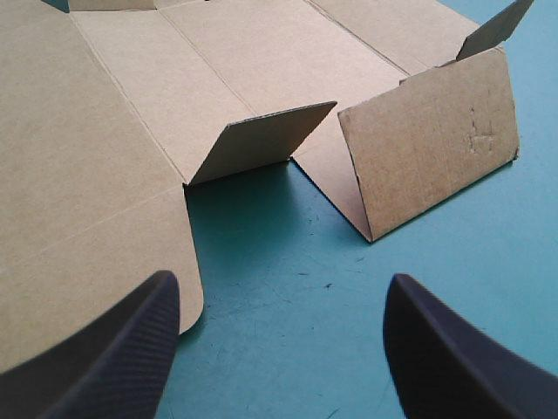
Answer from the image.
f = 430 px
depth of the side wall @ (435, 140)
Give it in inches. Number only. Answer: 13.0
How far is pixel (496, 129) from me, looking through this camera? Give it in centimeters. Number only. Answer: 36.3
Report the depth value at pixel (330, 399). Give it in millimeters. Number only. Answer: 245
